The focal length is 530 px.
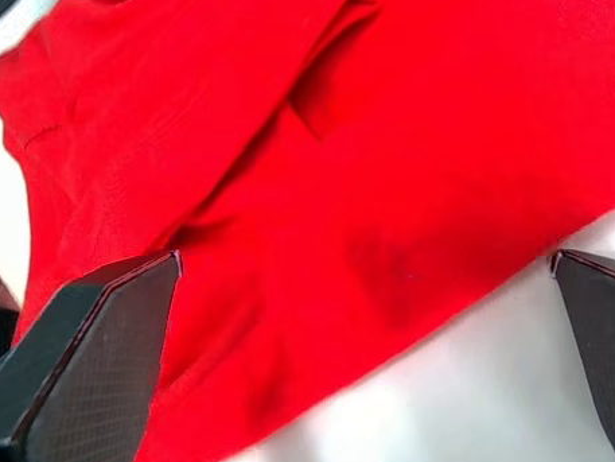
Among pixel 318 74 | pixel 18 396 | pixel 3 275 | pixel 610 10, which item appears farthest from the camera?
pixel 3 275

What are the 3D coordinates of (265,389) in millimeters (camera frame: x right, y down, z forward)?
(-10, 39, 131)

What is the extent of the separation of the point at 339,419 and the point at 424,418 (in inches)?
0.82

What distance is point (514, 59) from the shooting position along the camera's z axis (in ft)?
0.323

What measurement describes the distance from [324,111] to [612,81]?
0.064 metres

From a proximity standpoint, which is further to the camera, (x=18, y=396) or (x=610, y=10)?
(x=610, y=10)

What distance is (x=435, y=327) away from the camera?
4.28 inches

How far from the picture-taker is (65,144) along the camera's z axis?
0.634 ft

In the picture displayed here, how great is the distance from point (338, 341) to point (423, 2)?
8.0cm

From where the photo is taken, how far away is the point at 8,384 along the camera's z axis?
0.061 metres

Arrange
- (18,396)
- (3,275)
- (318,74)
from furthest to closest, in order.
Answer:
(3,275)
(318,74)
(18,396)

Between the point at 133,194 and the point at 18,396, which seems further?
the point at 133,194

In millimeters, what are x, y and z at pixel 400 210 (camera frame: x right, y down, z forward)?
(20, -4, 110)

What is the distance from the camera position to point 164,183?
0.444ft

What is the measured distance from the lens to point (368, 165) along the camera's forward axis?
0.114 metres

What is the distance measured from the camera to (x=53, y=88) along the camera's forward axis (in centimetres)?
21.0

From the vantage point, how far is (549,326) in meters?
0.098

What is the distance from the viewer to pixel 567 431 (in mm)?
95

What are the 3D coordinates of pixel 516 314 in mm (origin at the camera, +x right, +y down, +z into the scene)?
(41, 16, 101)

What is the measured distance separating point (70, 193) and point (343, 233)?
0.276ft

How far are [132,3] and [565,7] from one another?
14.0cm

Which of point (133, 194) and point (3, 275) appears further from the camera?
point (3, 275)

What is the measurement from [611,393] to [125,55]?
0.166 metres
